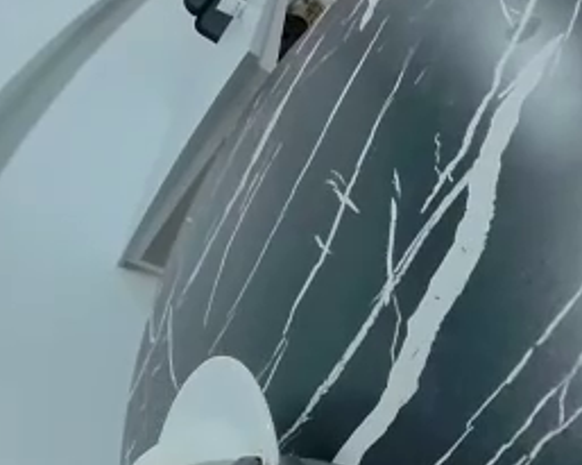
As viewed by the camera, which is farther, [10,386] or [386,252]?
[10,386]

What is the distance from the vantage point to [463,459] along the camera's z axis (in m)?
0.093

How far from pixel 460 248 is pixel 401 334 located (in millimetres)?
44

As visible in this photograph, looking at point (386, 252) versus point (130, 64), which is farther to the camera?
point (130, 64)

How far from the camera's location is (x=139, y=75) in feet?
5.740

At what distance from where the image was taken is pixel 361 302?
16.8cm

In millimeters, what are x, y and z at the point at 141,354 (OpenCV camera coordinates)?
(-244, 196, 504)

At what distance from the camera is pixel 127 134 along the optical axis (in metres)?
1.533

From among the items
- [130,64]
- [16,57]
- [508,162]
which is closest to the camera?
[508,162]

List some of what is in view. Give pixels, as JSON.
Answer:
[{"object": "plate", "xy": [207, 425]}]

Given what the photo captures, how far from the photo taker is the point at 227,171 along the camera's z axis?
0.486 m

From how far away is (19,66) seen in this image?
120.0 cm

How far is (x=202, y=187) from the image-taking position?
23.06 inches

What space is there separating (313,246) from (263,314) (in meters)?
0.063

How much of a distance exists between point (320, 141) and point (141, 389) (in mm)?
408

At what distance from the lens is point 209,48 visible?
2.257m

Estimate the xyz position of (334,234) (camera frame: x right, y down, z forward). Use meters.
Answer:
(0.027, 0.001, 0.212)

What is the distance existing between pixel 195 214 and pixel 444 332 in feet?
1.585
